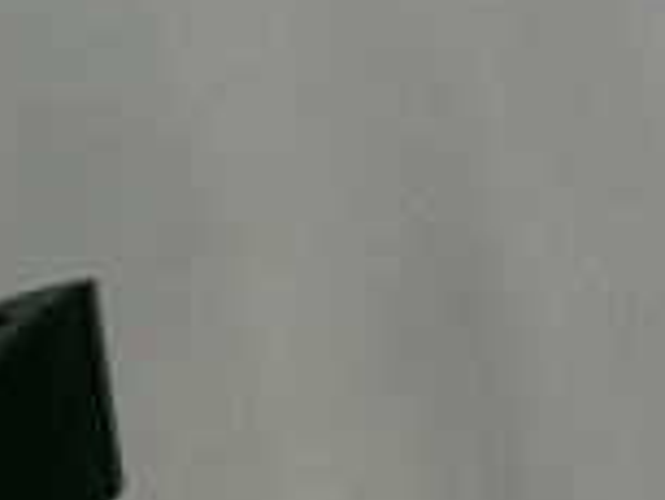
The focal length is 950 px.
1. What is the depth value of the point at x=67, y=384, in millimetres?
93 mm
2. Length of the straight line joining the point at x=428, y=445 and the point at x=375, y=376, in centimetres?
2 cm
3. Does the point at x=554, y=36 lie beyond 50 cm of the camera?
no
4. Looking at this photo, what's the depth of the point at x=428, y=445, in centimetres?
23 cm
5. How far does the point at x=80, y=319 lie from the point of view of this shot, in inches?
4 in
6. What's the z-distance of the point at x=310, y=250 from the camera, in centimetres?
24 cm
